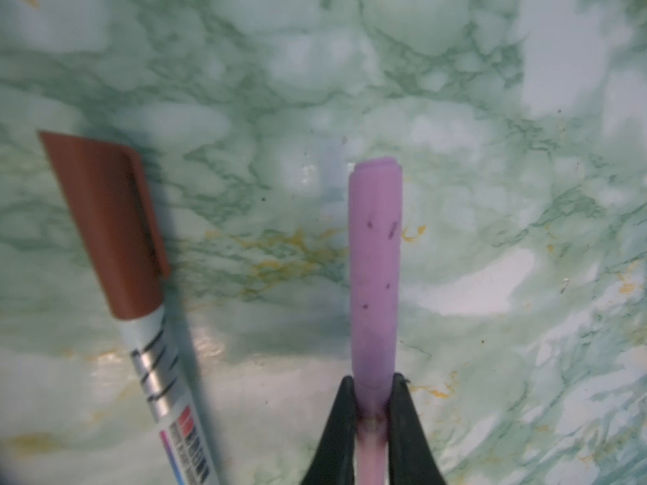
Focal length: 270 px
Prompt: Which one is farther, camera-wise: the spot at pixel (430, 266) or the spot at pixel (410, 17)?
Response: The spot at pixel (430, 266) is deeper.

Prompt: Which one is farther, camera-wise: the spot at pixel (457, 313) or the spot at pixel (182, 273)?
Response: The spot at pixel (457, 313) is deeper.

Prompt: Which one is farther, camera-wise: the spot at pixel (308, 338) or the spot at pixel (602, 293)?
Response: The spot at pixel (602, 293) is deeper.

